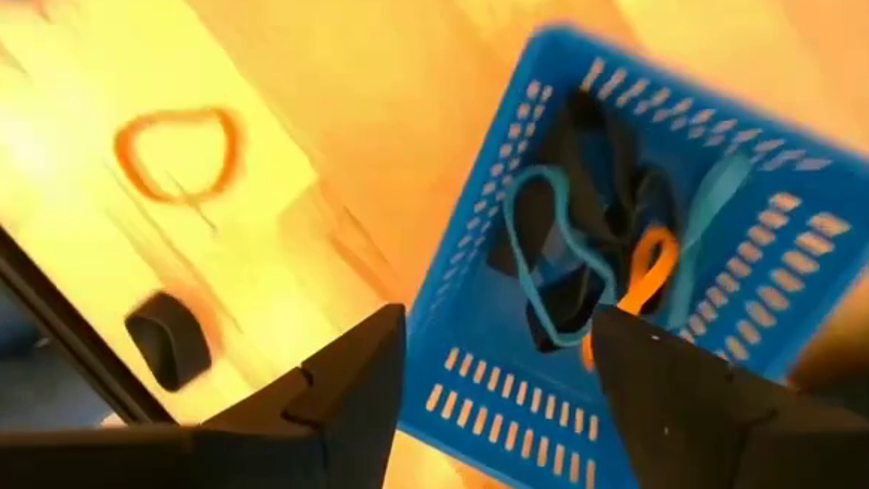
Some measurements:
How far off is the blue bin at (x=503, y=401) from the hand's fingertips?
Approximately 4.6in.

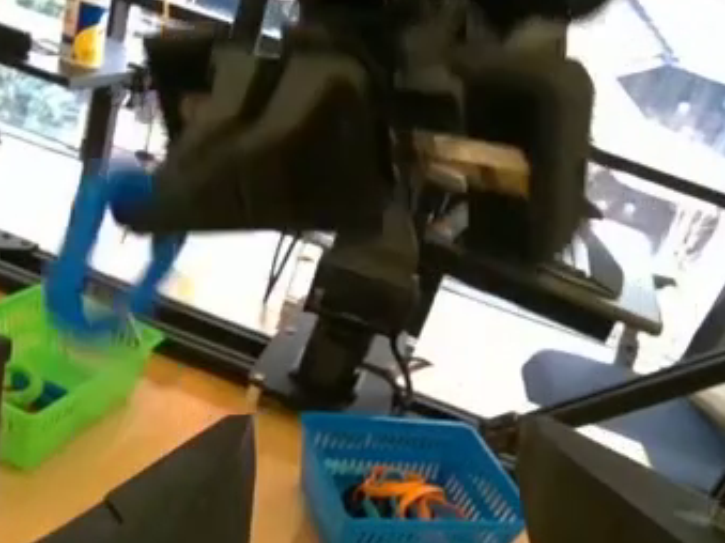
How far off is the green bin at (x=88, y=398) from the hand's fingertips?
Approximately 16.3in.

